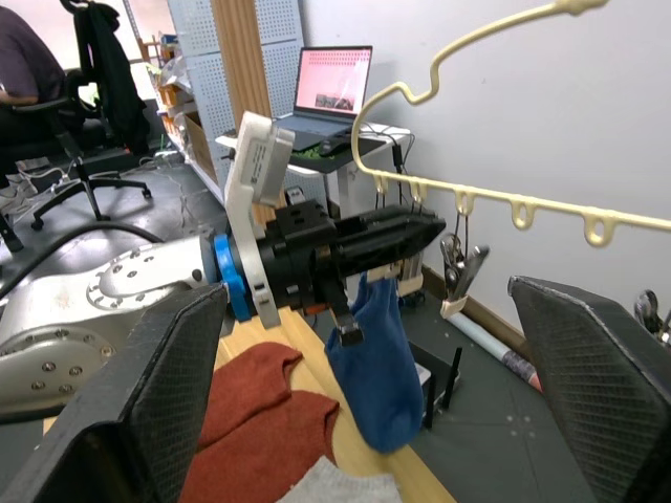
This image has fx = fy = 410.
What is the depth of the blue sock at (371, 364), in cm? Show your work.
Actual size ≈ 6.9 cm
Opposite edges: (335, 373), (412, 354)
Apparent size = √((412 − 335)² + (373 − 354)²) = 79 px
Depth = focal length × actual size / apparent size = 410 × 6.9 / 79 = 35.8 cm
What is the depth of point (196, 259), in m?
0.222
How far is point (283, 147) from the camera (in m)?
0.210
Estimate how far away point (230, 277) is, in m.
0.224
